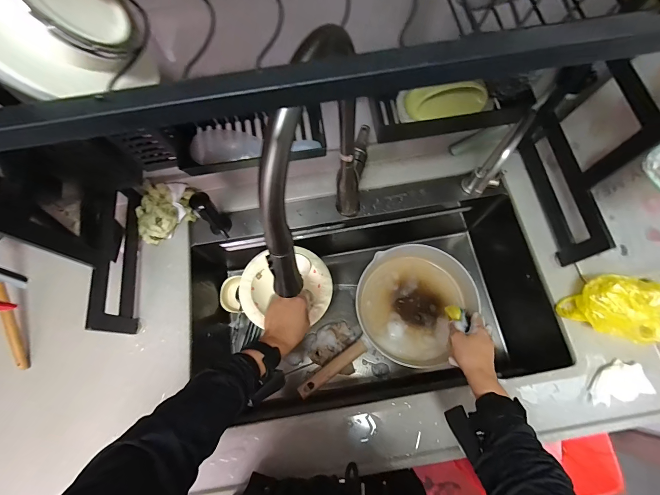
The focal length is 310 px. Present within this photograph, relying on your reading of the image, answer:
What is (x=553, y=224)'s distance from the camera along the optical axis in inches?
24.49

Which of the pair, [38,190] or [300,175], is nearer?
[38,190]

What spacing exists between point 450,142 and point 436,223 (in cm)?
25.1

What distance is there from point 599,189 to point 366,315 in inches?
20.91

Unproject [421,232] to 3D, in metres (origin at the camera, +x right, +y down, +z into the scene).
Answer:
(0.263, -0.042, 0.898)

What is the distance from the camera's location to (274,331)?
1.761 ft

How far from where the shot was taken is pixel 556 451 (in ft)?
2.356

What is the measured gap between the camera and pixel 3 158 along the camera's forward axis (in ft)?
1.341

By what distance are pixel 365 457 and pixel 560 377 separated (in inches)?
14.55

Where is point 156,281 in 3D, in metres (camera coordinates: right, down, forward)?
(-0.359, 0.069, 0.650)

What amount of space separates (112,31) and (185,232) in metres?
0.565

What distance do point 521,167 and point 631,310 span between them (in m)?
0.334

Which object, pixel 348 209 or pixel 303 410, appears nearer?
pixel 303 410

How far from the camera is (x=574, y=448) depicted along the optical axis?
0.681 metres

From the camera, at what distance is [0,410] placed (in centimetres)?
58.2

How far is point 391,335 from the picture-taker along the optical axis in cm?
78.7

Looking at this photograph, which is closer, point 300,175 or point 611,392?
point 611,392

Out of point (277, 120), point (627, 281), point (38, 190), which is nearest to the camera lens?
point (277, 120)

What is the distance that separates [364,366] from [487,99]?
625 millimetres

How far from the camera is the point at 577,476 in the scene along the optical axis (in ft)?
2.144

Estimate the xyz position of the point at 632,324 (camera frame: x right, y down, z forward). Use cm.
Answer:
(48.9, 12.4, 50.7)

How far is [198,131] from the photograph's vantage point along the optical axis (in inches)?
18.36

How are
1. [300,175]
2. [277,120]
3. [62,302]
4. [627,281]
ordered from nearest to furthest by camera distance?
[277,120] < [627,281] < [62,302] < [300,175]
